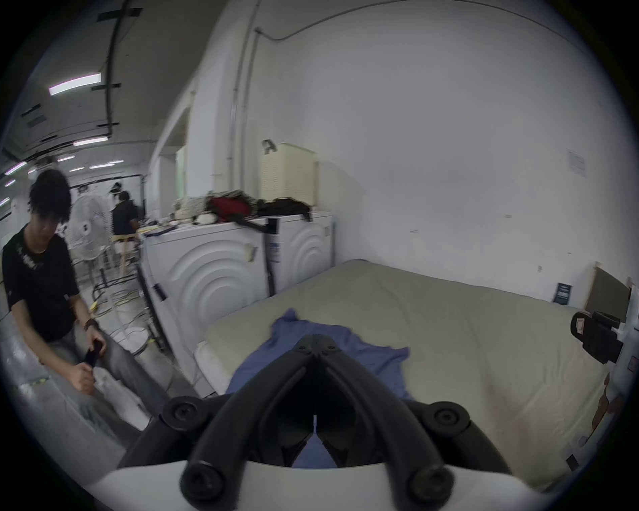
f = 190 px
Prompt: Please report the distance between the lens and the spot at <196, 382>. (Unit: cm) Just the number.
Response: 62.8

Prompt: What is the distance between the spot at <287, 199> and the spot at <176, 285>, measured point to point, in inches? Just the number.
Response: 31.1

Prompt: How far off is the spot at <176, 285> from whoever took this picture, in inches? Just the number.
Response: 21.9

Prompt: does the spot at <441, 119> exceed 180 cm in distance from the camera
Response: no

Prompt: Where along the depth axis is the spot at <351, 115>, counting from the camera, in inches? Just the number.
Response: 47.7

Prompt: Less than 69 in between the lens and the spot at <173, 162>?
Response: no

